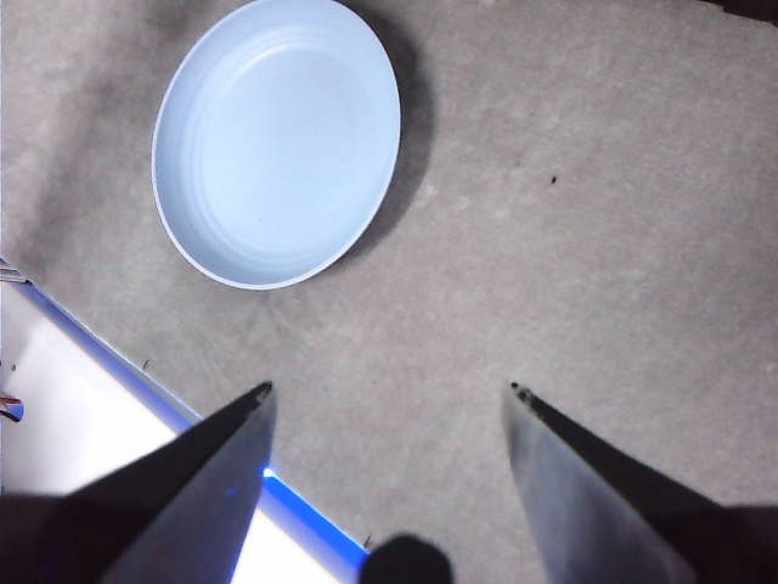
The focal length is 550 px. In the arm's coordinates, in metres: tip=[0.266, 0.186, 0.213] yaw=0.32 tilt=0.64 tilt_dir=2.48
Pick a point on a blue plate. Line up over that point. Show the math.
Blue plate: at (276, 133)
Going straight down, the gripper lands at: (527, 383)
Gap right in the picture ≈ -0.172 m
Gap up in the picture ≈ 0.174 m
Picture right, in the arm's axes = (cos(yaw), sin(yaw)) = (cos(0.32), sin(0.32)) = (0.949, 0.315)
Picture up, in the arm's axes = (-sin(yaw), cos(yaw)) = (-0.315, 0.949)
Move = gap right × picture right + gap up × picture up = -0.172 × (0.949, 0.315) + 0.174 × (-0.315, 0.949) = (-0.218, 0.111) m
New position = tip + move = (0.266, 0.186) + (-0.218, 0.111) = (0.048, 0.297) m
Length of the move = √((-0.218)² + 0.111²) = 0.245 m
Lined up before moving (within 0.02 m)? 0.245 ≥ 0.02, so no
